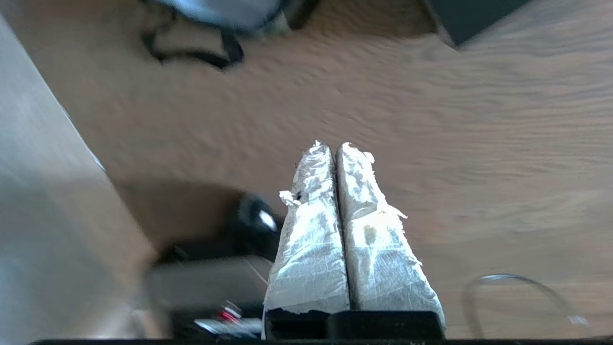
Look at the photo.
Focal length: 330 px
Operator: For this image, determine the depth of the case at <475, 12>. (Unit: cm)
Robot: 38.1 centimeters
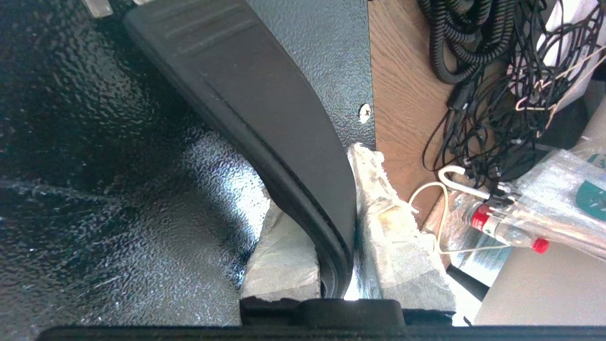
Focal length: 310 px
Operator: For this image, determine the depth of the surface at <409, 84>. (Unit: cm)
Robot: 53.2 centimeters
